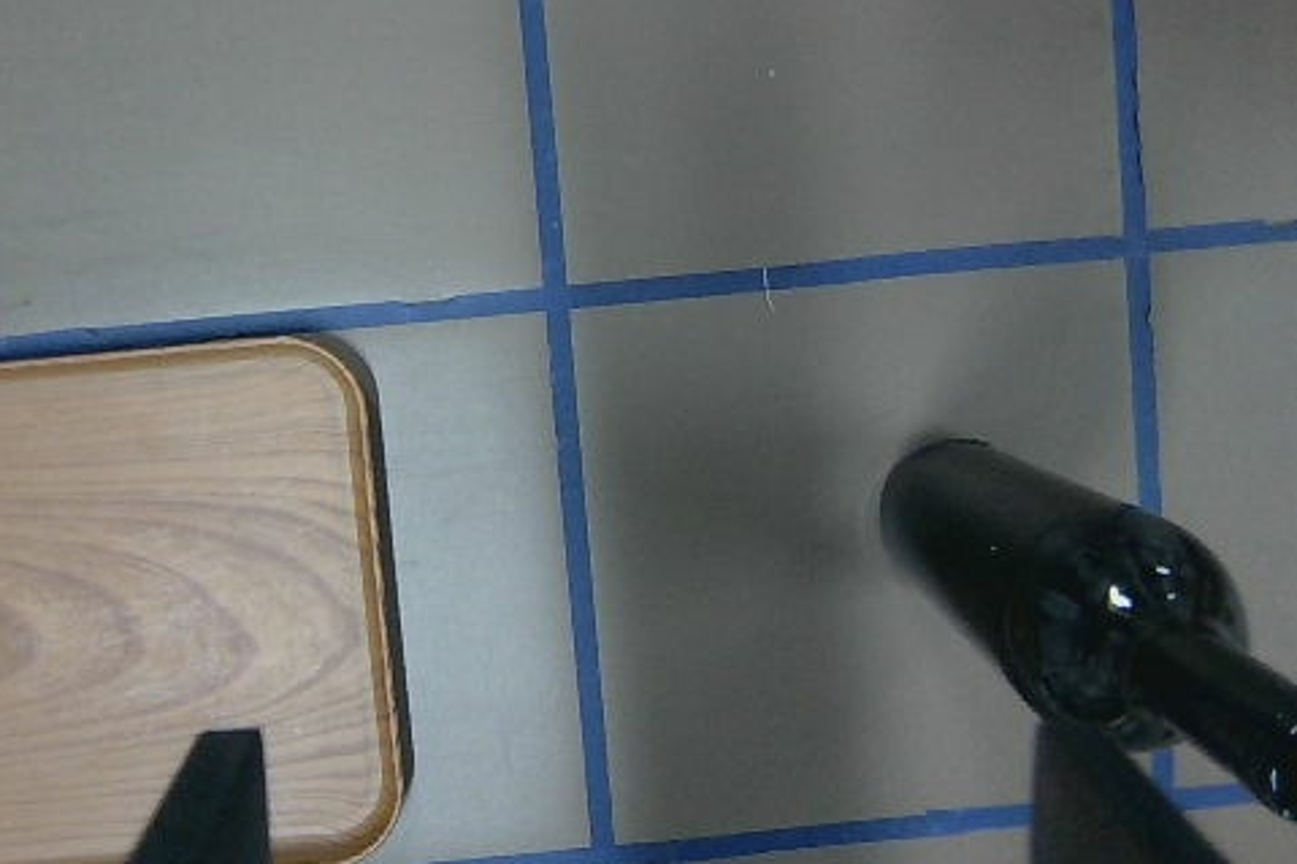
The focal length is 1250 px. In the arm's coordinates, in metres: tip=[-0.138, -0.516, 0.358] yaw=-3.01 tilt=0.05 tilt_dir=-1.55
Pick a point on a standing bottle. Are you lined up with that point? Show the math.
Standing bottle: at (1119, 610)
Spot straight below the gripper: (569, 396)
Offset right in the picture ≈ 0.151 m
Offset up in the picture ≈ -0.040 m
Picture right, in the arm's axes = (cos(yaw), sin(yaw)) = (cos(-3.01), sin(-3.01)) = (-0.991, -0.131)
Picture up, in the arm's axes = (-sin(yaw), cos(yaw)) = (0.131, -0.991)
Move = offset right · picture right + offset up · picture up = 0.151 · (-0.991, -0.131) + (-0.040) · (0.131, -0.991) = (-0.155, 0.020) m
Target = tip + move = (-0.138, -0.516) + (-0.155, 0.020) = (-0.293, -0.496) m
Distance to move = √((-0.155)² + 0.020²) = 0.156 m
Lined up (within 0.02 m)? 0.156 ≥ 0.02, so no
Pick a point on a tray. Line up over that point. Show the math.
Tray: at (25, 610)
Spot straight below the gripper: (569, 396)
Offset right in the picture ≈ -0.227 m
Offset up in the picture ≈ -0.087 m
Picture right, in the arm's axes = (cos(yaw), sin(yaw)) = (cos(-3.01), sin(-3.01)) = (-0.991, -0.131)
Picture up, in the arm's axes = (-sin(yaw), cos(yaw)) = (0.131, -0.991)
Move = offset right · picture right + offset up · picture up = -0.227 · (-0.991, -0.131) + (-0.087) · (0.131, -0.991) = (0.214, 0.116) m
Target = tip + move = (-0.138, -0.516) + (0.214, 0.116) = (0.076, -0.400) m
Distance to move = √(0.214² + 0.116²) = 0.243 m
Lined up before the move (within 0.02 m)? 0.243 ≥ 0.02, so no
